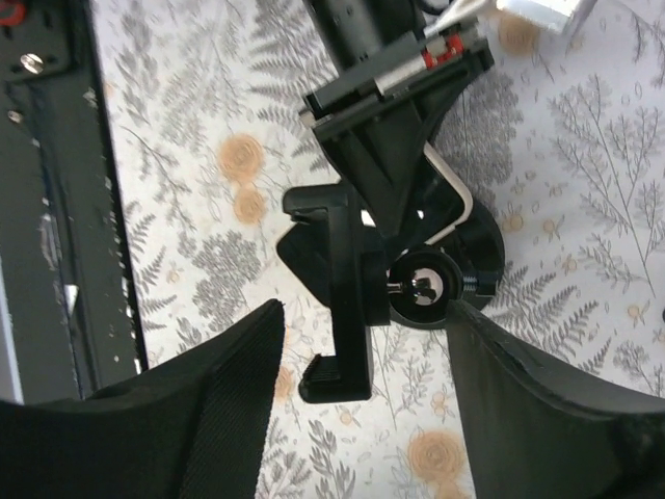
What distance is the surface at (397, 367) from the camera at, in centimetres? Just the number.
35.5
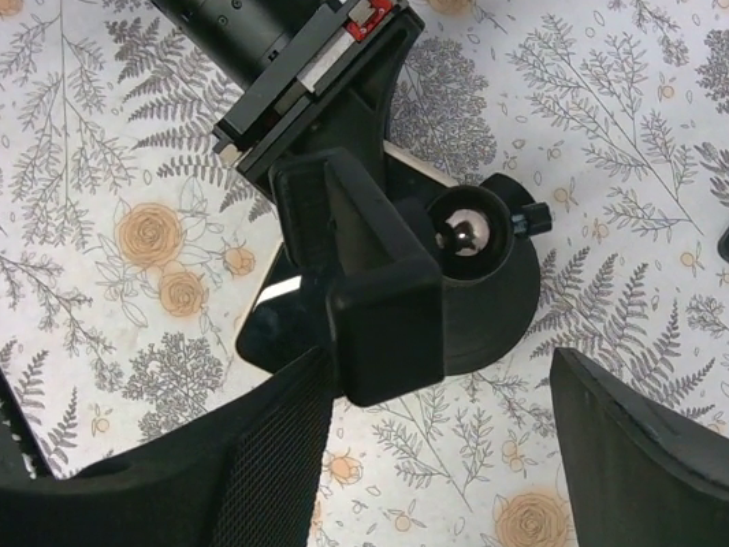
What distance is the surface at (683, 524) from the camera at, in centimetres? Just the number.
6.1
